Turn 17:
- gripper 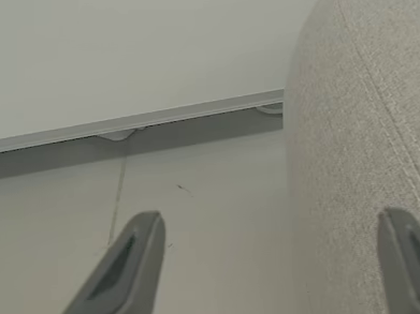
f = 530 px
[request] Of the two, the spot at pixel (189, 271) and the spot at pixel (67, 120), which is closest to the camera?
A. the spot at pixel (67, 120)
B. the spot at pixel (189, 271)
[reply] B
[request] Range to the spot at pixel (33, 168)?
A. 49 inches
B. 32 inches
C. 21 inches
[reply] B
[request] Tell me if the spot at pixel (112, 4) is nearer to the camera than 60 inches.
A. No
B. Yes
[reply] B
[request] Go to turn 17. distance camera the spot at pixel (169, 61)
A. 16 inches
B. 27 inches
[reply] B
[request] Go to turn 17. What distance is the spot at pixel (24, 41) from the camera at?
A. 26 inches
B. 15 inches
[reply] A
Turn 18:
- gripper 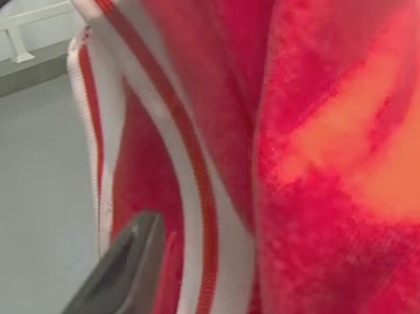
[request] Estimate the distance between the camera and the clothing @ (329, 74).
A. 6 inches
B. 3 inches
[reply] B
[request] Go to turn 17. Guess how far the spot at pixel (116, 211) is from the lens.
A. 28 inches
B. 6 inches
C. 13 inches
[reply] A
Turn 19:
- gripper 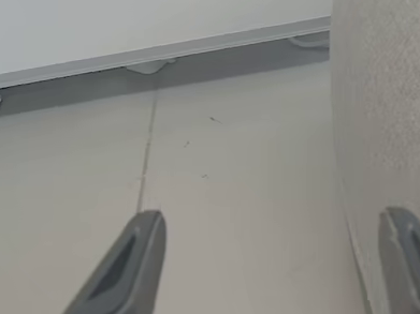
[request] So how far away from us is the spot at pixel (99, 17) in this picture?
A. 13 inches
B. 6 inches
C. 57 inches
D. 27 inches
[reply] D
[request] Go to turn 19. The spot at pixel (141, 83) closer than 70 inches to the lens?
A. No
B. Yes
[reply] B
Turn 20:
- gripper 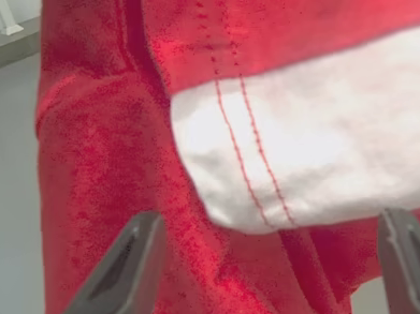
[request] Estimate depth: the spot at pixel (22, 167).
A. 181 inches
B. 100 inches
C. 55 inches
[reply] C
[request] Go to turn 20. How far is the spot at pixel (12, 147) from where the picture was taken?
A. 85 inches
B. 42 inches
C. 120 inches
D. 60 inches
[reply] D
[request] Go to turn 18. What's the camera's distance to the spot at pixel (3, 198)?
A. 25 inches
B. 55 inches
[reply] B
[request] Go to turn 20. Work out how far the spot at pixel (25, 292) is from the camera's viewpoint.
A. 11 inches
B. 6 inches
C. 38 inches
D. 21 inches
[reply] C
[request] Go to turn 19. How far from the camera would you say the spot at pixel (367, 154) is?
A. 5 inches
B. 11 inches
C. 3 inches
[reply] B
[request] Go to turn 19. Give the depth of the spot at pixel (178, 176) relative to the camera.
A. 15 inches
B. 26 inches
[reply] B
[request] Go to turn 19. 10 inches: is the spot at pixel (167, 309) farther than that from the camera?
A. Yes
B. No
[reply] A
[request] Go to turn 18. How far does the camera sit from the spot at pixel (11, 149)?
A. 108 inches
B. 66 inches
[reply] B
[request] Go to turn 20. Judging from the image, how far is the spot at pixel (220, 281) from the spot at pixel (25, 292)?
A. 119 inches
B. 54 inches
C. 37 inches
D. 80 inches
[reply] C
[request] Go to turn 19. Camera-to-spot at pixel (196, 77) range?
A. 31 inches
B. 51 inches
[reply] A
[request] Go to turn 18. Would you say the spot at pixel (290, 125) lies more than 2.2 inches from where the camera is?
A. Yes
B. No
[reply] A
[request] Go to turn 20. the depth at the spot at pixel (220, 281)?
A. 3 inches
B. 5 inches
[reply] B
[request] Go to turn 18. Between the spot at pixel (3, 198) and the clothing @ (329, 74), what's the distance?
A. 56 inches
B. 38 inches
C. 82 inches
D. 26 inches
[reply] A
